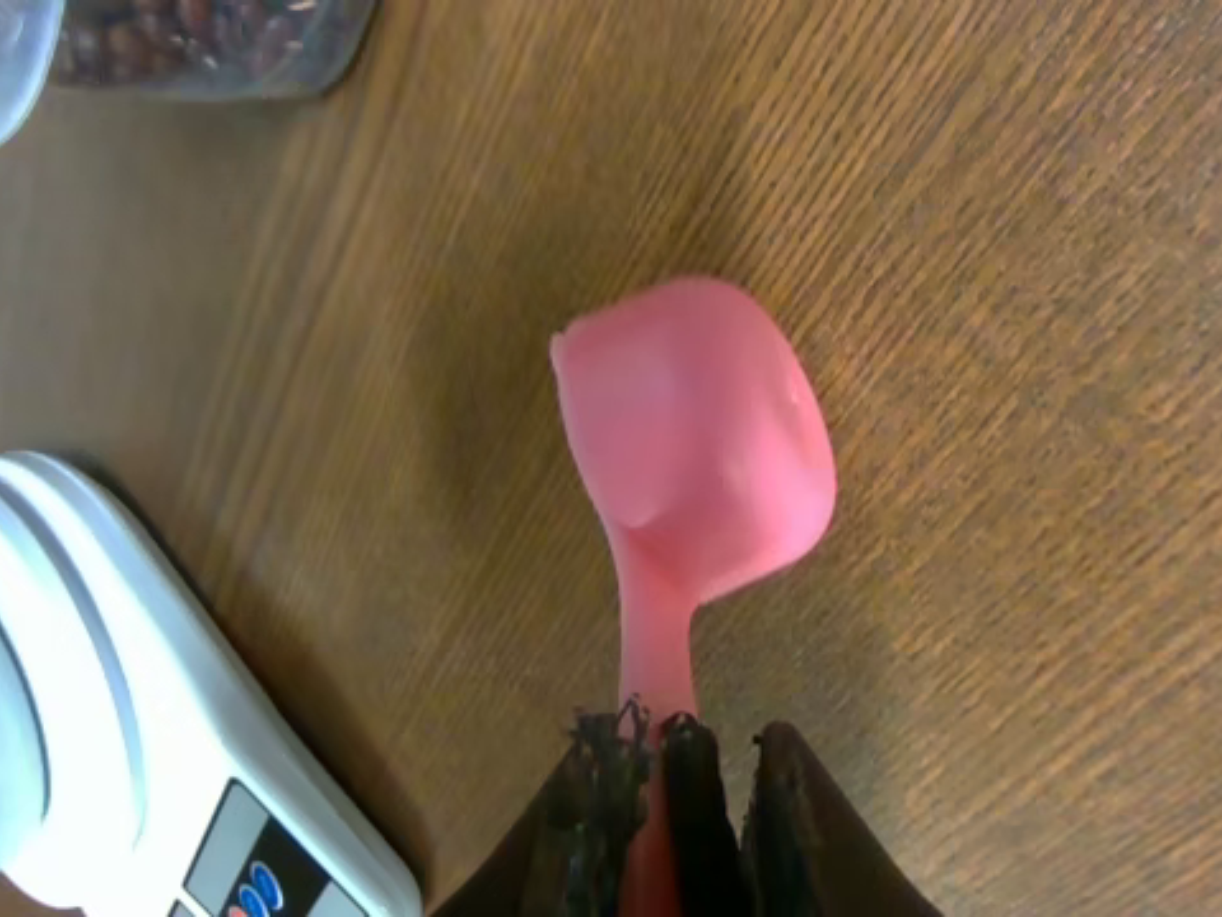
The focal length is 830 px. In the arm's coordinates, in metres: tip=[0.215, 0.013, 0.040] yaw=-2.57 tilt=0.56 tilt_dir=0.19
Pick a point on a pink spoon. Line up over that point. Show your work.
Pink spoon: pixel (696, 431)
Going straight down, the gripper lands at: (862, 601)
Offset right in the image ≈ -0.020 m
Offset up in the image ≈ 0.030 m
Image right, in the arm's axes = (cos(yaw), sin(yaw)) = (cos(-2.57), sin(-2.57)) = (-0.841, -0.541)
Image up, in the arm's axes = (-sin(yaw), cos(yaw)) = (0.541, -0.841)
Move = offset right · image right + offset up · image up = -0.020 · (-0.841, -0.541) + 0.030 · (0.541, -0.841) = (0.033, -0.014) m
Target = tip + move = (0.215, 0.013) + (0.033, -0.014) = (0.248, -0.001) m
Length of the move = √(0.033² + (-0.014)²) = 0.036 m
Lined up before the move (within 0.02 m)? 0.036 ≥ 0.02, so no
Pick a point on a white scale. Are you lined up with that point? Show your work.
White scale: pixel (197, 826)
Going straight down, the gripper lands at: (862, 601)
Offset right in the image ≈ -0.186 m
Offset up in the image ≈ -0.102 m
Image right, in the arm's axes = (cos(yaw), sin(yaw)) = (cos(-2.57), sin(-2.57)) = (-0.841, -0.541)
Image up, in the arm's axes = (-sin(yaw), cos(yaw)) = (0.541, -0.841)
Move = offset right · image right + offset up · image up = -0.186 · (-0.841, -0.541) + (-0.102) · (0.541, -0.841) = (0.101, 0.186) m
Target = tip + move = (0.215, 0.013) + (0.101, 0.186) = (0.316, 0.199) m
Length of the move = √(0.101² + 0.186²) = 0.212 m
Lined up (within 0.02 m)? 0.212 ≥ 0.02, so no
